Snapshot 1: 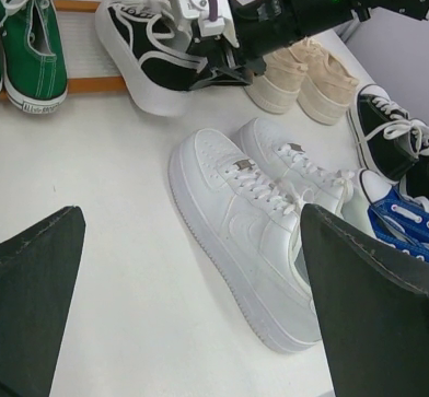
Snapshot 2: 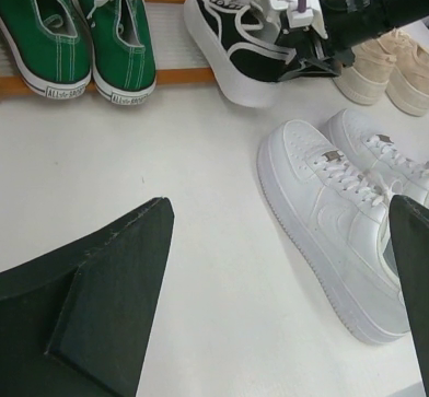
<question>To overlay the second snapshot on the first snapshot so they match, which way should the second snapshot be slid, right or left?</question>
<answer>left</answer>
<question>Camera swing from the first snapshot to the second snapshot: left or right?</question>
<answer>left</answer>
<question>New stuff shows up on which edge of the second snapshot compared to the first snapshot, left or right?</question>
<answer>left</answer>
